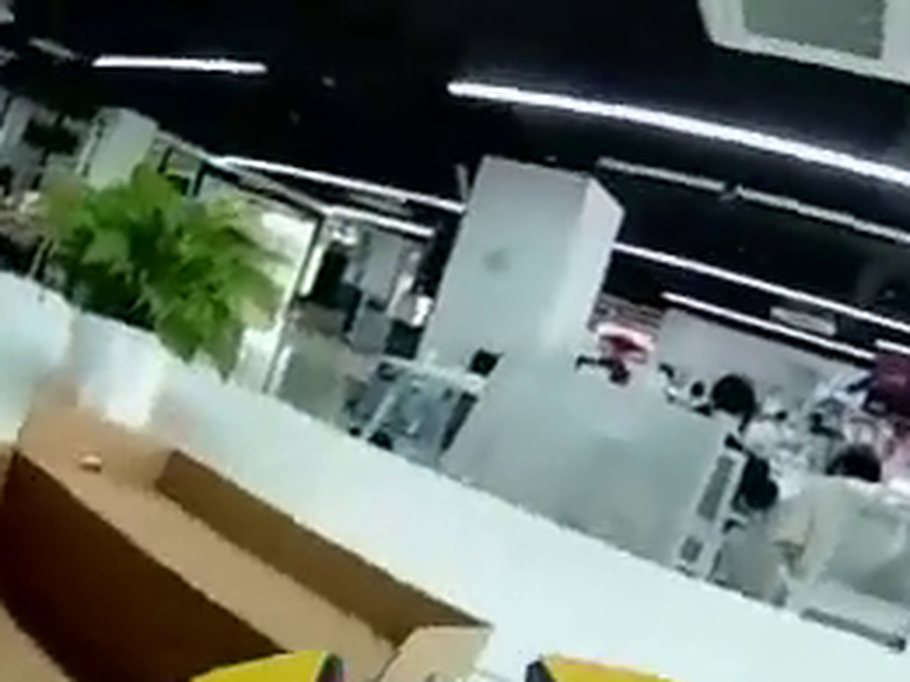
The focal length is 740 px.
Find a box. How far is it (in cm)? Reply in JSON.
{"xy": [26, 592], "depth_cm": 40.2}
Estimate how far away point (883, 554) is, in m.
1.797
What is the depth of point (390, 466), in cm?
120.5
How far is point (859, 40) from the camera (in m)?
2.243
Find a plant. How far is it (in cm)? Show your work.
Location: (152, 260)
Edge pixels: (126, 322), (189, 197)
Size in pixels = √((189 − 126)² + (322 − 197)²) = 140 px
Real size ≈ 18.0 cm
Depth = focal length × real size / size in pixels = 740 × 18.0 / 140 = 95.1 cm
